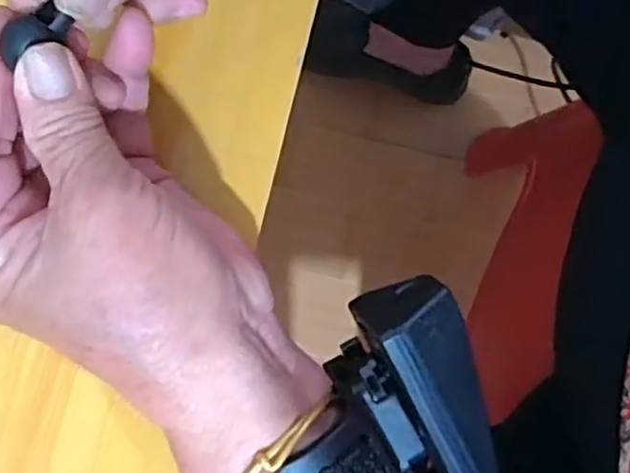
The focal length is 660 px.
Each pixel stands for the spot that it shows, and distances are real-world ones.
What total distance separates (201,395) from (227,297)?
1.02 inches

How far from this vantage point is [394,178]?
75.9cm

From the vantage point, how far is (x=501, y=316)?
0.52m

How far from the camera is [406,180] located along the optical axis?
76.0 centimetres

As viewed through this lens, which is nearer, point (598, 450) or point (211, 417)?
point (211, 417)

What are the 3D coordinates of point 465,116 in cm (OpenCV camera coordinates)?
(16.5, -13.5, 76.4)

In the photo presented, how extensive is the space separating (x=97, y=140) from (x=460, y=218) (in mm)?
621

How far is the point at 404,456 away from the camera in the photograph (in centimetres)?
21.1

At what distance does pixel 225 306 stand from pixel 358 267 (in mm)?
561

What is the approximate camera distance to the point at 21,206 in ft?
0.58

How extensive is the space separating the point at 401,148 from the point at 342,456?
608 mm

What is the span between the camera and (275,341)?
19.7 cm

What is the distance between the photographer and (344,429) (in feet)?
0.62

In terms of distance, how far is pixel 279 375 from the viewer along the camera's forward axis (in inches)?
7.45

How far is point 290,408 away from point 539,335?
366mm

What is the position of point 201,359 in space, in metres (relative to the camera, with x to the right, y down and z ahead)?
(-0.030, 0.031, 0.169)

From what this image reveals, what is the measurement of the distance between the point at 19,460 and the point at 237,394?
0.09 m

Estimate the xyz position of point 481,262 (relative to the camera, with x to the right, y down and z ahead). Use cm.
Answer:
(17.4, 2.7, 74.2)

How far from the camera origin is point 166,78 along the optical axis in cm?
23.3
